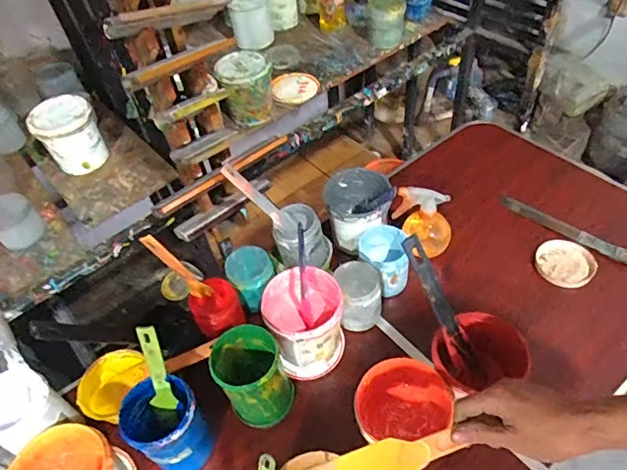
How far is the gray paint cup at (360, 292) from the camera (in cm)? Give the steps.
Endpoints: (353, 260), (366, 331)
True size ≈ 12.4 cm
Size in the image = √((366 - 353)² + (331 - 260)²) = 72 px
Focal length ≈ 470 px
Depth = focal length · true size / size in the image = 470 · 12.4 / 72 = 80.9 cm
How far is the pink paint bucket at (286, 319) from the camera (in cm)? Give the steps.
Endpoints: (307, 265), (306, 380)
True size ≈ 19.2 cm
Size in the image = √((307 - 306)² + (380 - 265)²) = 115 px
Depth = focal length · true size / size in the image = 470 · 19.2 / 115 = 78.5 cm
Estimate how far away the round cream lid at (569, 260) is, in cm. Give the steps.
Endpoints: (534, 264), (598, 264)
True size ≈ 12.0 cm
Size in the image = 598 - 534 = 64 px
Depth = focal length · true size / size in the image = 470 · 12.0 / 64 = 88.1 cm
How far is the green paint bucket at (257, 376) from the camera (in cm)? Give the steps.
Endpoints: (229, 330), (276, 424)
True size ≈ 16.1 cm
Size in the image = √((276 - 229)² + (424 - 330)²) = 105 px
Depth = focal length · true size / size in the image = 470 · 16.1 / 105 = 72.1 cm
